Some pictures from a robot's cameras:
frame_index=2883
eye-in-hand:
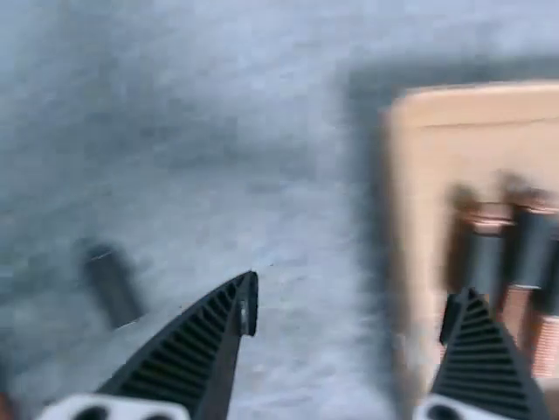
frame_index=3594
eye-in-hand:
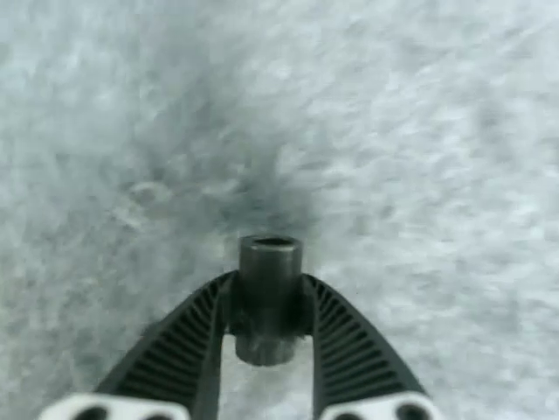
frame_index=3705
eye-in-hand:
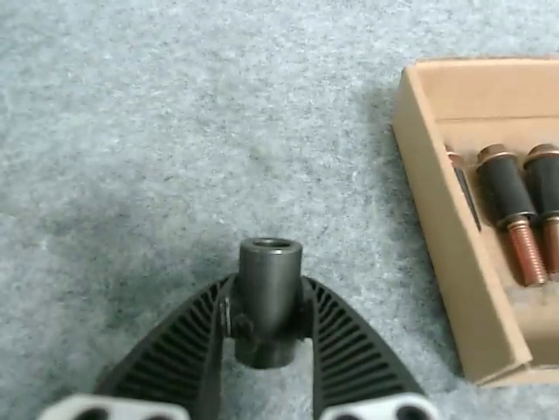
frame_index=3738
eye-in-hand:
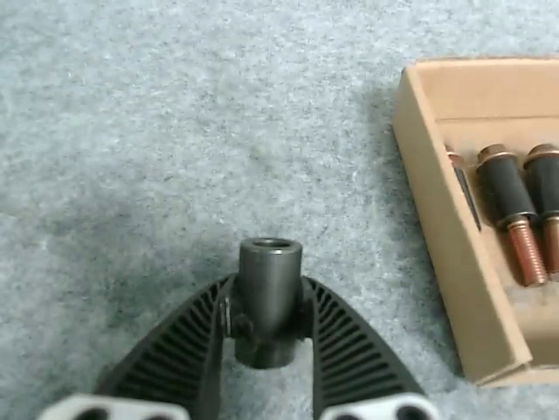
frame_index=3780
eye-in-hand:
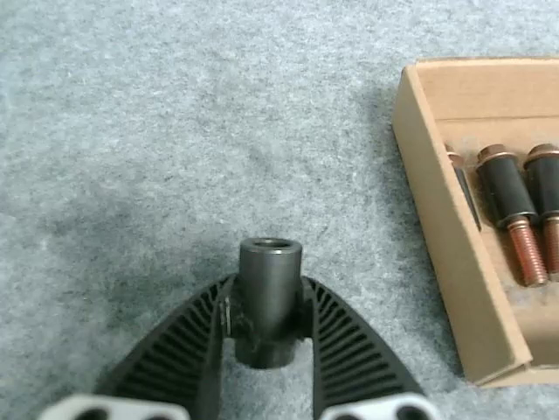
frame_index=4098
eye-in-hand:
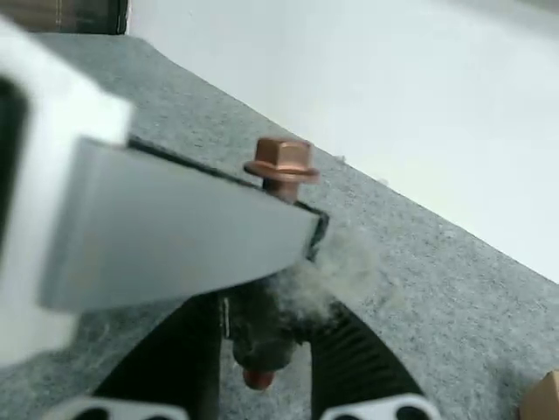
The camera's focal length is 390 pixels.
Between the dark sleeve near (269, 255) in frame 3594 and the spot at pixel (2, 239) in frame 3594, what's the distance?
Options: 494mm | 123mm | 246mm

123mm

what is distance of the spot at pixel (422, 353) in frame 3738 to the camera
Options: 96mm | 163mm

163mm

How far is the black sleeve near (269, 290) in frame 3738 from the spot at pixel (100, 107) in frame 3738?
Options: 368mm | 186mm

186mm

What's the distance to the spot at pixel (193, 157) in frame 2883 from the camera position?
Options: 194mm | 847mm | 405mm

194mm

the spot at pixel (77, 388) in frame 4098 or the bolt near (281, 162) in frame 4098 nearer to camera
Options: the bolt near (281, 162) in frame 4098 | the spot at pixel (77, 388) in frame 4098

the bolt near (281, 162) in frame 4098

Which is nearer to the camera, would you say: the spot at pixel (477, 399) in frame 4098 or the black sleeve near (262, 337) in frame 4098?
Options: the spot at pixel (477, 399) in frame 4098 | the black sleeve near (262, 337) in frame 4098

the black sleeve near (262, 337) in frame 4098

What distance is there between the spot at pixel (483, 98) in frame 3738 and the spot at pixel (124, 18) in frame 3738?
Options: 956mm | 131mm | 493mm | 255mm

255mm

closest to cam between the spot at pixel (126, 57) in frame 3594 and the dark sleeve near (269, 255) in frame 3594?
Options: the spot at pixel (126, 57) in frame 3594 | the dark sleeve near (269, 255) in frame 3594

the dark sleeve near (269, 255) in frame 3594

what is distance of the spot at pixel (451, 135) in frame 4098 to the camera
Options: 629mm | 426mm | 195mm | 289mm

426mm

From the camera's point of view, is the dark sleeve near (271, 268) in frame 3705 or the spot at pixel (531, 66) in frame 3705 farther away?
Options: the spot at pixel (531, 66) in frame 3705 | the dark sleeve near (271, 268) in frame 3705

the spot at pixel (531, 66) in frame 3705

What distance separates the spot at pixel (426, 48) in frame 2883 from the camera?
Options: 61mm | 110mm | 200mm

200mm

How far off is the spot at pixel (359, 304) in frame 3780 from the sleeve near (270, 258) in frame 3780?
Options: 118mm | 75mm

75mm

